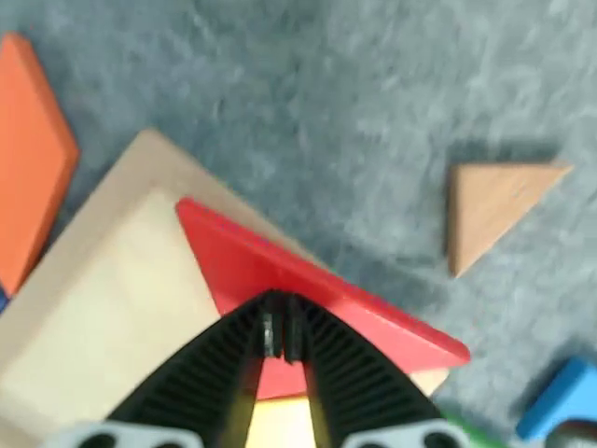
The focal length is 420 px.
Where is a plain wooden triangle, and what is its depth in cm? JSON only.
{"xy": [490, 202], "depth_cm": 12.3}
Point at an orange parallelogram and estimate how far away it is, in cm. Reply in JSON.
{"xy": [28, 149], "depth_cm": 11.6}
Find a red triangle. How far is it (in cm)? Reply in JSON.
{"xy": [252, 258], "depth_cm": 12.0}
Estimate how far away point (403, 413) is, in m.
0.08
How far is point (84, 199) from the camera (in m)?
0.13
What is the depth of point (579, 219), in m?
0.14
